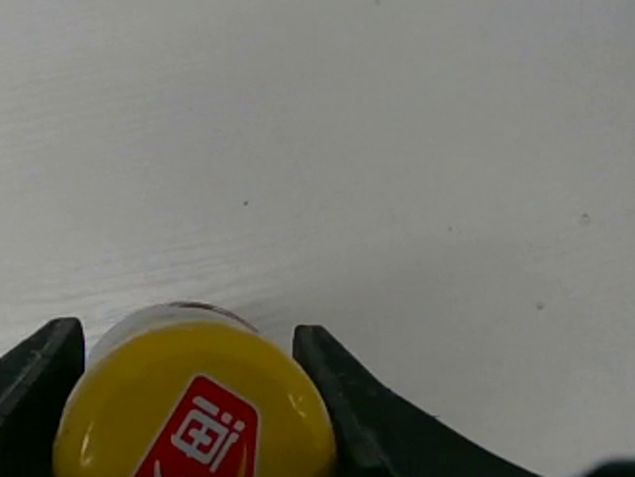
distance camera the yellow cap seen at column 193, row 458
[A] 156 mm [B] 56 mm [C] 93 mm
[C] 93 mm
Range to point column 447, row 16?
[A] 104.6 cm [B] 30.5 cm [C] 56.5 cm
[B] 30.5 cm
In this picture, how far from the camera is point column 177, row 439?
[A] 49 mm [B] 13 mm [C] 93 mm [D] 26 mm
[C] 93 mm
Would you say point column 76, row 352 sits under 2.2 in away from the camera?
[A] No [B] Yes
[A] No
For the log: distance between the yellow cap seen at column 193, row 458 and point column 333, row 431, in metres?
0.019 m
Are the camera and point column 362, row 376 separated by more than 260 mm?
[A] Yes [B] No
[B] No
